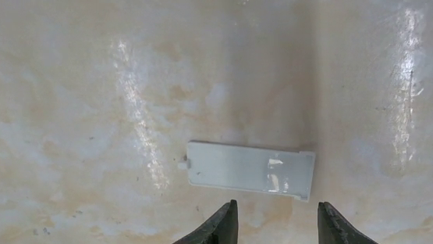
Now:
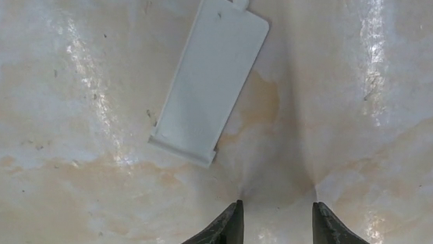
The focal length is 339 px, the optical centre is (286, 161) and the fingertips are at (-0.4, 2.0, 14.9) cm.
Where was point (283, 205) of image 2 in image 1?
out of view
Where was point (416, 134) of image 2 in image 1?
[396, 239]
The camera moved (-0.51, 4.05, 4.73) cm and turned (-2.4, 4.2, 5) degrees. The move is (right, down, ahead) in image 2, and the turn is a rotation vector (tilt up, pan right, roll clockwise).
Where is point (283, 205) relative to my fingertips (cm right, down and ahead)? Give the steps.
Same point in image 1: out of view, so can't triangulate
Estimated depth ≈ 15.4 cm
Right of the camera = (x - centre x) * depth / focal length = (283 - 286) * 15.4 / 339 = -0.1 cm
Down from the camera = (y - centre y) * depth / focal length = (205 - 161) * 15.4 / 339 = 2.0 cm
From the fingertips = (right, down, depth) - fingertips = (-0.1, 2.0, 15.4) - (-0.4, 2.0, 14.9) = (0.3, 0.0, 0.5) cm
Between the fingers? yes
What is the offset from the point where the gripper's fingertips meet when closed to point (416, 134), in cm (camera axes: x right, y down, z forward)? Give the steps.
Same point in image 1: (396, 239)
Lens distortion: small
Corrected for the turn = (396, 239) rotated by (2.4, -4.2, -5) degrees = (374, 214)
Disparity in y = 214 - 134 = 80 px
Pixels from centre = 214 - 161 = 53 px
Depth = (focal length * move down - pixels from centre * move ahead) / disparity = (339 * 4.05 - 53 * 4.73) / 80 = (1372.95 - 250.69) / 80 = 1122.26 / 80 = 14.0 cm
Right of the camera = (x - centre x) * depth / focal length = (416 - 286) * 14.0 / 339 = 5.4 cm
Down from the camera = (y - centre y) * depth / focal length = (134 - 161) * 14.0 / 339 = -1.1 cm
From the fingertips = (right, down, depth) - fingertips = (5.4, -1.1, 14.0) - (-0.4, 2.0, 14.9) = (5.8, -3.1, -0.9) cm
Between the fingers? no
